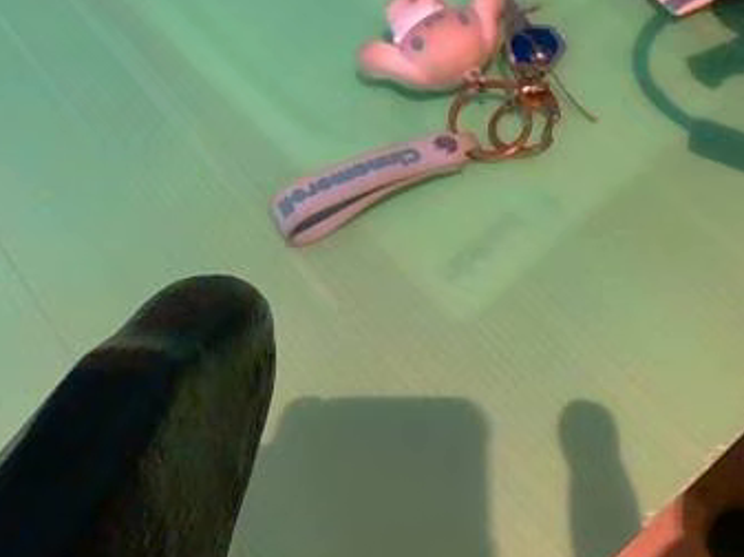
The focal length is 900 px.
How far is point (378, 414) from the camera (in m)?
0.258
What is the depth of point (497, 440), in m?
0.254
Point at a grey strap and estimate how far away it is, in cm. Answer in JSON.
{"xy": [367, 186], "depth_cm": 28.1}
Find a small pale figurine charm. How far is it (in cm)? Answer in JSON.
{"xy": [431, 29], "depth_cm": 29.7}
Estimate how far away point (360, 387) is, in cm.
26.2
